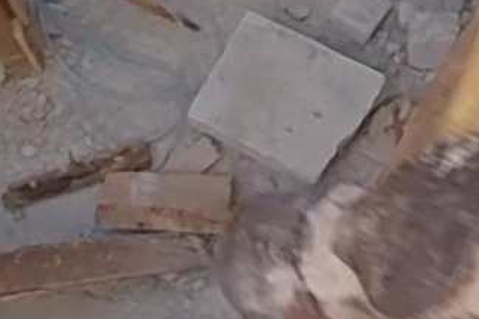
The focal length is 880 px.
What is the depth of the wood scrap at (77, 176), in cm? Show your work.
Endpoints: (2, 198), (152, 151)
Physical size ~ 25.2 cm
Size in the image = sqrt((152 - 2)**2 + (198 - 151)**2) = 157 px
Distance = focal length * physical size / size in the image = 880 * 25.2 / 157 = 141.2 cm
